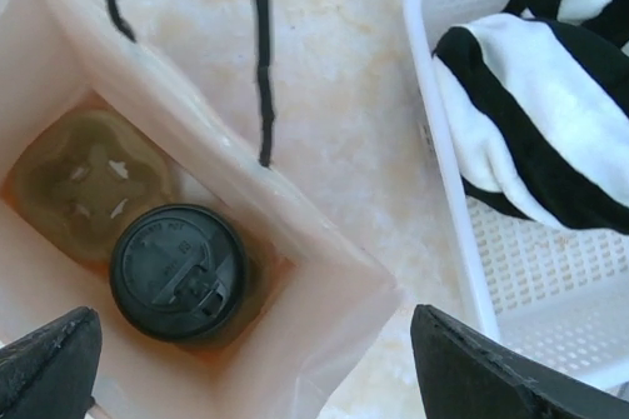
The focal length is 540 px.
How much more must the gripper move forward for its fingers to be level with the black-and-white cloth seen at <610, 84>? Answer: That'd be 25.0 centimetres.
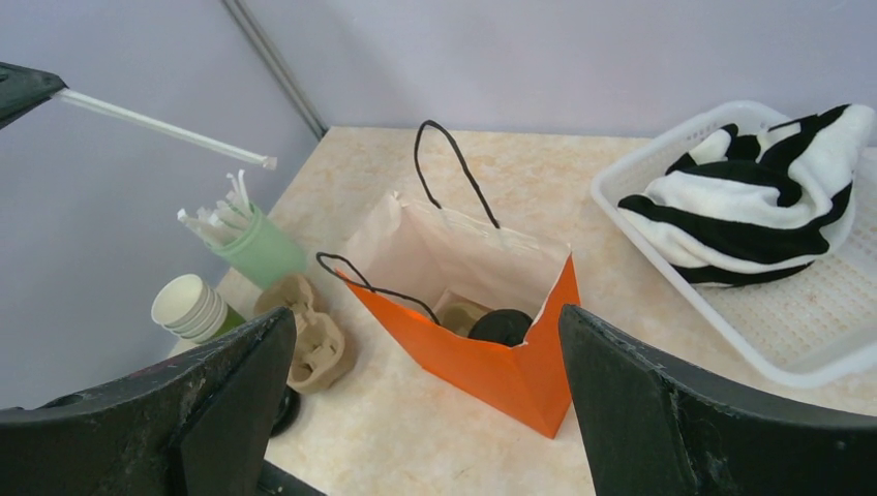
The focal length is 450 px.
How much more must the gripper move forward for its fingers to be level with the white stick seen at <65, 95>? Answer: That'd be 28.4 centimetres.
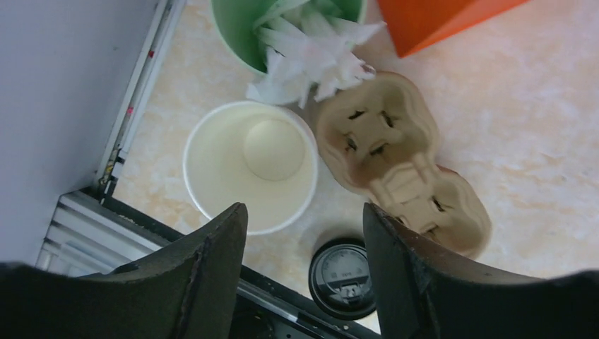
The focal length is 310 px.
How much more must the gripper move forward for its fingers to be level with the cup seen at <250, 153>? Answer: That'd be 15.3 centimetres.
